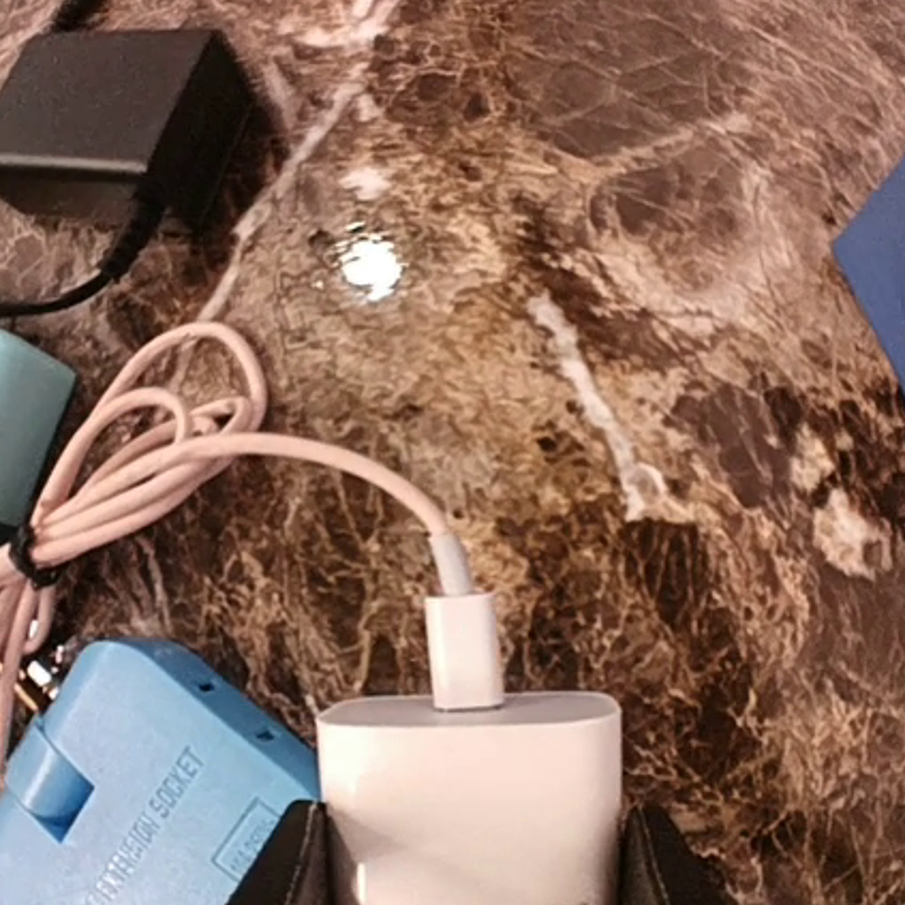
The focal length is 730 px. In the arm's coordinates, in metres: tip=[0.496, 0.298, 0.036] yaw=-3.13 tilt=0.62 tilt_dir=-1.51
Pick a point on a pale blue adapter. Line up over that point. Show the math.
Pale blue adapter: at (150, 786)
Going straight down, the gripper lands at: (478, 840)
Error right in the image: about -0.051 m
Error up in the image: about 0.004 m
Image right, in the arm's axes = (cos(yaw), sin(yaw)) = (cos(-3.13), sin(-3.13)) = (-1.000, -0.012)
Image up, in the arm's axes = (-sin(yaw), cos(yaw)) = (0.012, -1.000)
Move = error right * image right + error up * image up = -0.051 * (-1.000, -0.012) + 0.004 * (0.012, -1.000) = (0.051, -0.003) m
Goal = tip + move = (0.496, 0.298) + (0.051, -0.003) = (0.547, 0.295) m
Distance to move = sqrt(0.051^2 + (-0.003)^2) = 0.051 m
Lined up to begin with (within 0.02 m)? 0.051 >= 0.02, so no
